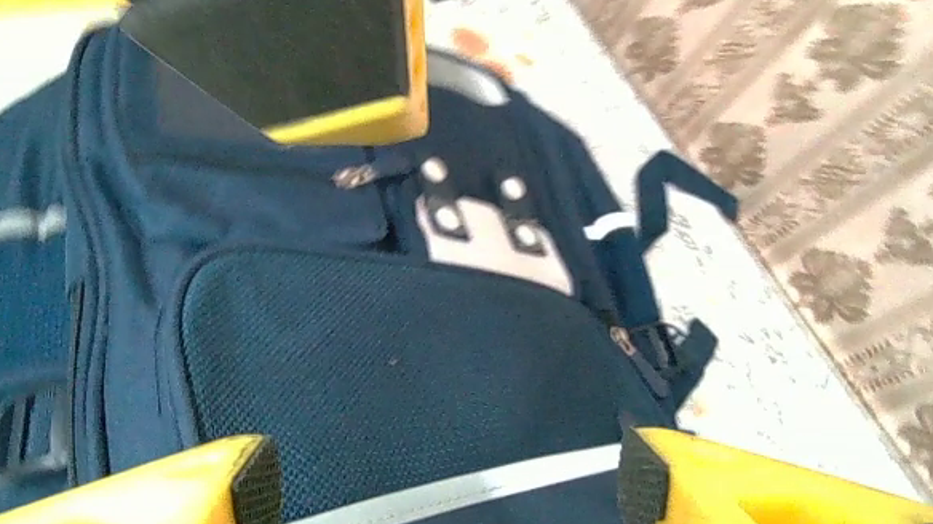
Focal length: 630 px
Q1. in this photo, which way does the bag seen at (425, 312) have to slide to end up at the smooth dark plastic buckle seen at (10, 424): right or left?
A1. Left.

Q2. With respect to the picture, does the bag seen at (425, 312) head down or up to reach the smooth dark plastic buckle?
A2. Down.

